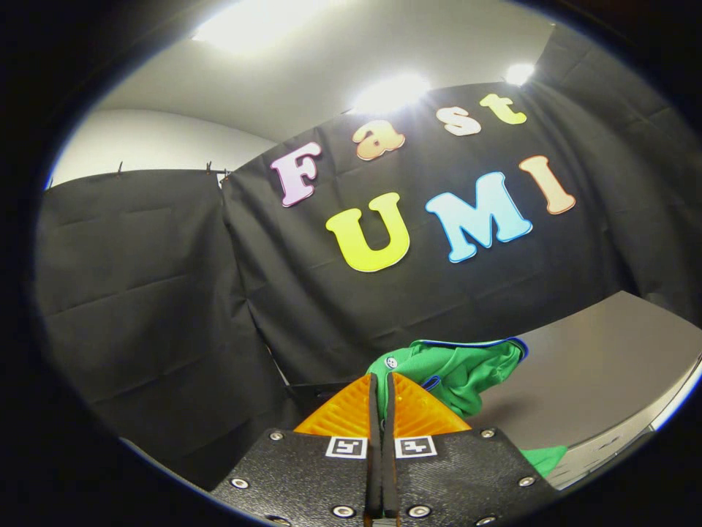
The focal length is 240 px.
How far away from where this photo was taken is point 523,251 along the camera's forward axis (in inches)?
28.44

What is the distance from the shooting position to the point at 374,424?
0.264 ft

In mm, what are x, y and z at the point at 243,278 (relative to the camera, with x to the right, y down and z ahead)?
(-486, 71, 998)

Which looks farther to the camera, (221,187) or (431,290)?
(221,187)

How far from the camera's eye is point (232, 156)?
1681mm

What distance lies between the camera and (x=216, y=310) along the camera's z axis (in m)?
0.848

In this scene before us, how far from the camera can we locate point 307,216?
3.397 ft

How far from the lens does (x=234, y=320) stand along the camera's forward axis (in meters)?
0.883

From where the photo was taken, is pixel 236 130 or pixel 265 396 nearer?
pixel 265 396

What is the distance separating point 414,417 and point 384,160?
1.077 meters

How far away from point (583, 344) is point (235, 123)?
2925mm

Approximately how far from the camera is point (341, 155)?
3.390 feet

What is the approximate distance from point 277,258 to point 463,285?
771mm

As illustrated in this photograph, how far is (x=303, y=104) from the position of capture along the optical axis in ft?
6.332

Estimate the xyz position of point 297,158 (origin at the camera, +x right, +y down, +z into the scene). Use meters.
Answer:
(-0.287, -0.601, 1.081)

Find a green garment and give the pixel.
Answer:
(461,369)

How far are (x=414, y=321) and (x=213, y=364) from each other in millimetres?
816

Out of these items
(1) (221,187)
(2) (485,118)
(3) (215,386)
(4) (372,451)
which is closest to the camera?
(4) (372,451)
